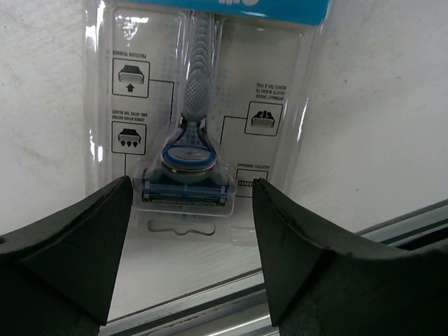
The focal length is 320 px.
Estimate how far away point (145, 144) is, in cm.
15.1
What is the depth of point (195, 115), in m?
0.128
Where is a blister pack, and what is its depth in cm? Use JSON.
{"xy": [202, 39], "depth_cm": 12.1}
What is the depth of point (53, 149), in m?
0.150
